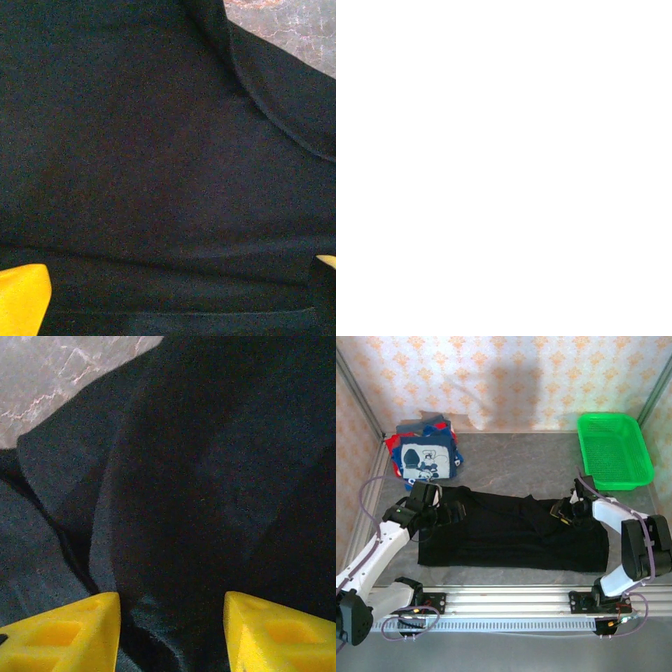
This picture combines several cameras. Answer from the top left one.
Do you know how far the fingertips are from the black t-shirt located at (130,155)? About 131 millimeters
